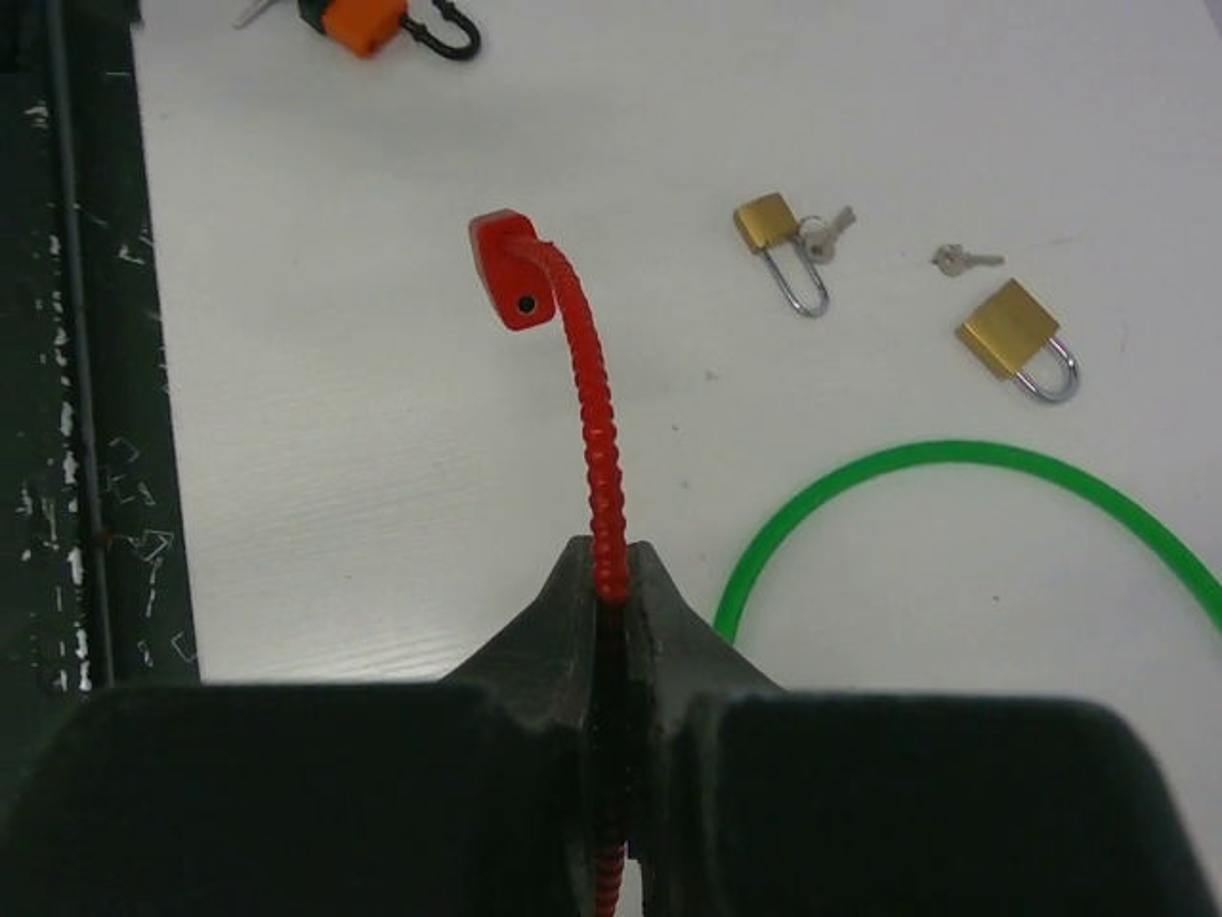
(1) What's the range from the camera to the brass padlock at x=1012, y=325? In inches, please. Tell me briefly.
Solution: In this image, the depth of the brass padlock at x=1012, y=325 is roughly 16.3 in.
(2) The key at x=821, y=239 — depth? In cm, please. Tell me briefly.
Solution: Seen from the camera, the key at x=821, y=239 lies at a depth of 42.7 cm.
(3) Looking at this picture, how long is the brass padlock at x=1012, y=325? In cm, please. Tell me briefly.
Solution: The longest visible dimension of the brass padlock at x=1012, y=325 is 7.4 cm.
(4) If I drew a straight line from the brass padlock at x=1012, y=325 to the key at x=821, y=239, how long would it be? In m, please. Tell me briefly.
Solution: The straight-line distance between the brass padlock at x=1012, y=325 and the key at x=821, y=239 is 0.117 m.
